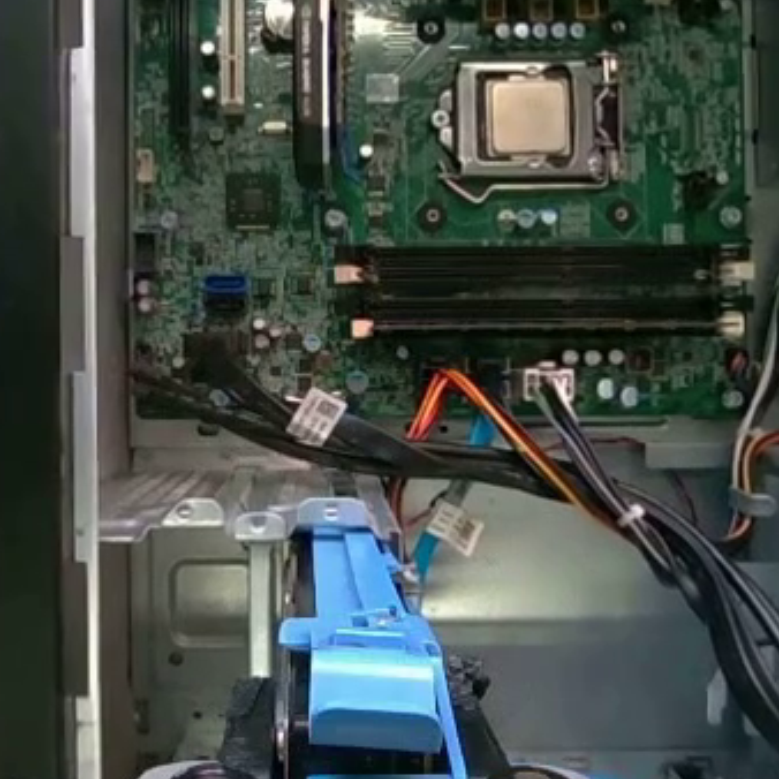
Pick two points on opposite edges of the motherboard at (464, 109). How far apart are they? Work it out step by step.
True size ≈ 24.5 cm
Opposite edges: (134, 109), (745, 109)
Size in the image = 745 − 134 = 611 px
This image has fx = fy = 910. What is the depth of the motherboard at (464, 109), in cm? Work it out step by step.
Depth = focal length × true size / size in the image = 910 × 24.5 / 611 = 36.5 cm
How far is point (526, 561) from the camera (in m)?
0.380
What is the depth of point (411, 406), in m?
0.362
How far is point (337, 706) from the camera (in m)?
0.114
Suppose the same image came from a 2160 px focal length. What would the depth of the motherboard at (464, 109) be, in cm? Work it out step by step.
Depth = focal length × true size / size in the image = 2160 × 24.5 / 611 = 86.6 cm
